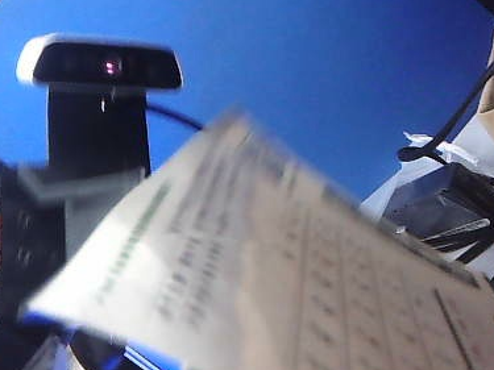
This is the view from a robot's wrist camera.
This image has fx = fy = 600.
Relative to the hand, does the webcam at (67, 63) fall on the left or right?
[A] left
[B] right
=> A
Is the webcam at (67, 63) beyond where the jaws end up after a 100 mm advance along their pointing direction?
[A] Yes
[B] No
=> A
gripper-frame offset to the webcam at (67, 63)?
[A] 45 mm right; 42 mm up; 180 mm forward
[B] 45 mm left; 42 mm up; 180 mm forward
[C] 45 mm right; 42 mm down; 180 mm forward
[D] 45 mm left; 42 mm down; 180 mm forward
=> D
